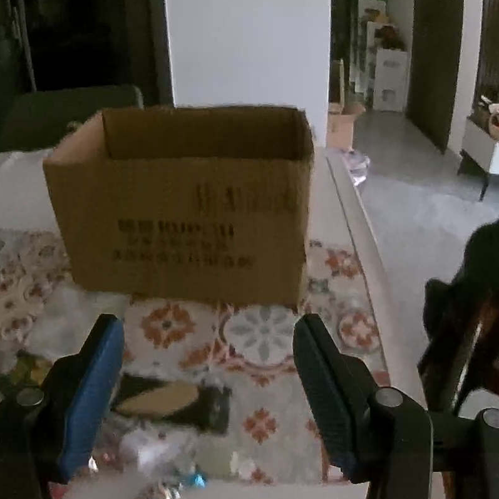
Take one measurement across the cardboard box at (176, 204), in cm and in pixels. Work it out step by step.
Physical span: about 20.3 cm
Edges: (172, 297), (181, 108)
Span in the image = sqrt((181 - 172)^2 + (297 - 108)^2) = 189 px
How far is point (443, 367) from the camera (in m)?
0.34
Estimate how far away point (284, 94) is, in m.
1.38
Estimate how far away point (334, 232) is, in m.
0.46
